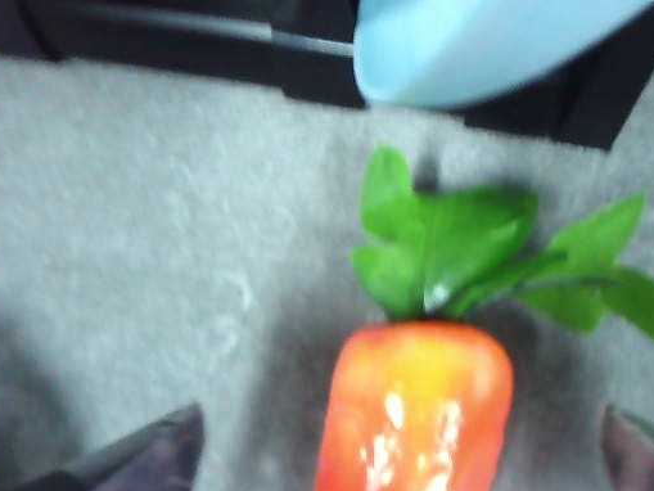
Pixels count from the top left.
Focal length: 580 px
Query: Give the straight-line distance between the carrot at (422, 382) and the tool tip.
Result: 22 mm.
